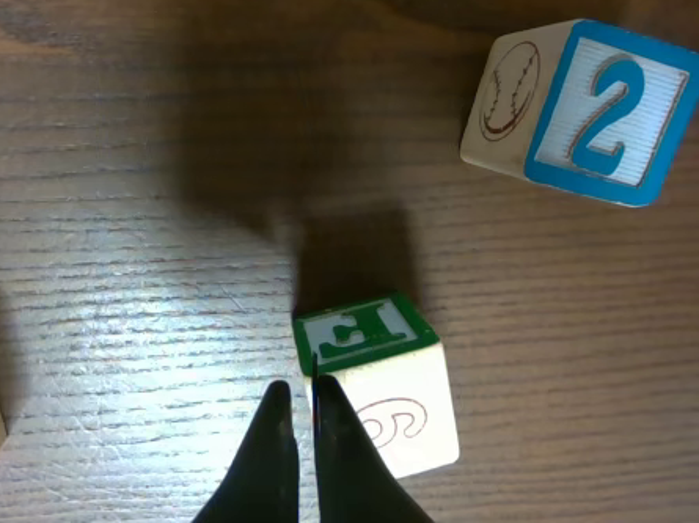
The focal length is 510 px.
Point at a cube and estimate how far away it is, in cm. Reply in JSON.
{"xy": [591, 88], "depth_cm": 9.2}
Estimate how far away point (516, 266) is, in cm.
13.3
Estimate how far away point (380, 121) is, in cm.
12.0
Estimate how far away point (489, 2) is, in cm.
11.5
